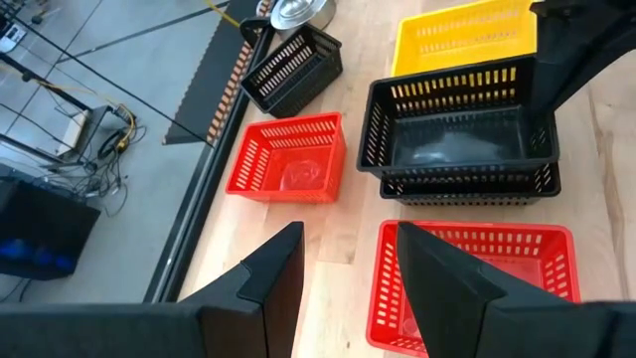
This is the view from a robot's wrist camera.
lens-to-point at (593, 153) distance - 0.310 metres
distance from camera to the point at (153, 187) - 2.068 metres
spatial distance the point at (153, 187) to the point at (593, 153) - 2.214 metres
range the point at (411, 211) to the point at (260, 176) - 0.226 metres
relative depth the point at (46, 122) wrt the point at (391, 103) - 2.405 metres
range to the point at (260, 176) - 0.477 metres
